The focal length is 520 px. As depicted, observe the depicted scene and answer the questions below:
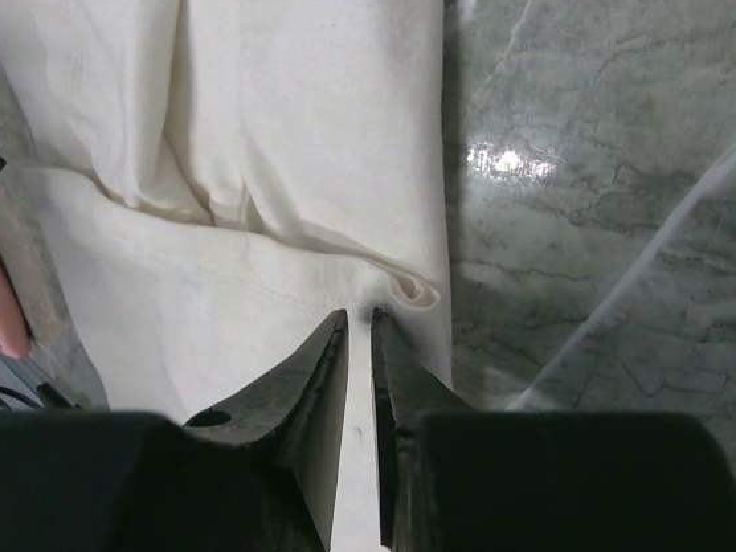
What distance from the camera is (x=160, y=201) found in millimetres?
189

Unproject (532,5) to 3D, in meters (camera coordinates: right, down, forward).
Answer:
(0.032, -0.052, 0.098)

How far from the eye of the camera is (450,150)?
4.87 inches

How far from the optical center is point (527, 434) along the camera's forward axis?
0.033 m

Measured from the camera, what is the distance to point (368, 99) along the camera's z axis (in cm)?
12.1

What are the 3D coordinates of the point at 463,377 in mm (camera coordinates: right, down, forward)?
(28, 30, 153)

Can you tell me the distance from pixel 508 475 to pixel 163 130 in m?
0.180

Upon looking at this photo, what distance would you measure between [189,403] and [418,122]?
20.1cm

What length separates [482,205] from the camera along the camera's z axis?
12.4 cm

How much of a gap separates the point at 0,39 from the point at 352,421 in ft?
0.778

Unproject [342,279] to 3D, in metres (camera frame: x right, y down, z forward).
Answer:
(-0.007, 0.001, 0.153)

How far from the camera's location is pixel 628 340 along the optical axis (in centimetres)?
11.5

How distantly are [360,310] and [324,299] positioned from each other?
1.3 centimetres

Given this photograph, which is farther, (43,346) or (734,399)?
(43,346)

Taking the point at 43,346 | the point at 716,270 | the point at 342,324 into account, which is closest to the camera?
the point at 716,270

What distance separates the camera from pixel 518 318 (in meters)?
0.132

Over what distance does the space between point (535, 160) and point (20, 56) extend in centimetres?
23.9

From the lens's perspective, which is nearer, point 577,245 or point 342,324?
point 577,245

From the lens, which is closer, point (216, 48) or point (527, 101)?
point (527, 101)

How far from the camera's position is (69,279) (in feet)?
0.957

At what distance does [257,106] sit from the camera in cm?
14.9

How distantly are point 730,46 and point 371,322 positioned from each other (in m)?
0.095

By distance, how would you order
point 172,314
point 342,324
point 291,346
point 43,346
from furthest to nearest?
point 43,346 > point 172,314 > point 291,346 > point 342,324
